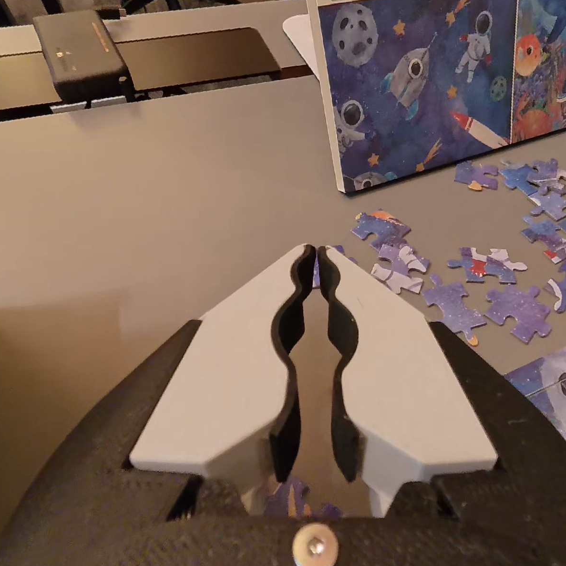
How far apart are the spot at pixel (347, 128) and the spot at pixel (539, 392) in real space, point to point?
193 millimeters
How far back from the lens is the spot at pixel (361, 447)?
68 millimeters
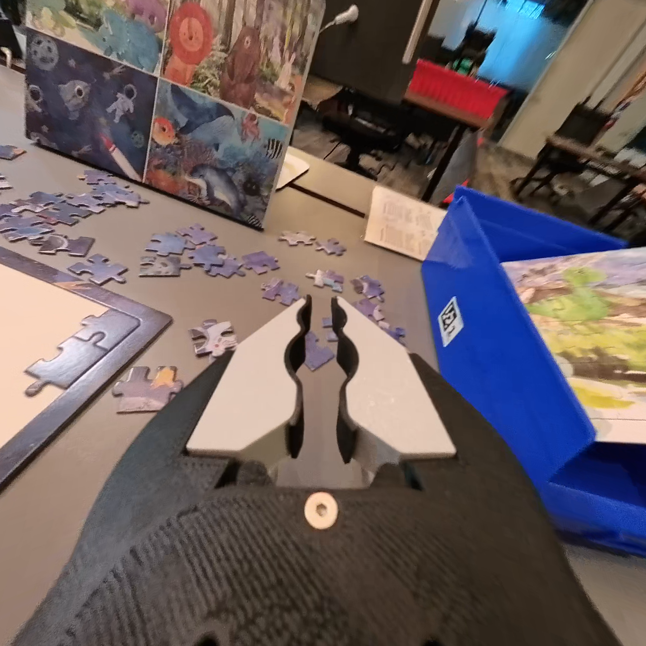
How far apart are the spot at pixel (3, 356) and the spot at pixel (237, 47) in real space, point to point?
339 millimeters
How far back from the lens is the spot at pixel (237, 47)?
277 millimeters
